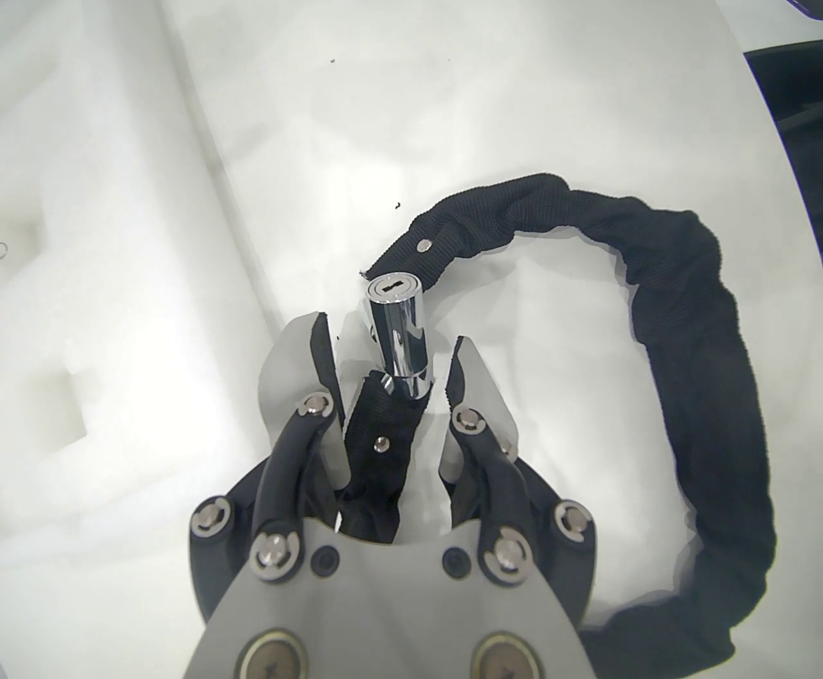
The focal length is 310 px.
Measure the width of the chrome cylinder from the image. A rough figure will do. Tell me briefly.
=> Around 2 cm, I'd say.
Let me know the length of the chrome cylinder. A rough figure will do. Tell me briefly.
=> Maybe 5 cm.
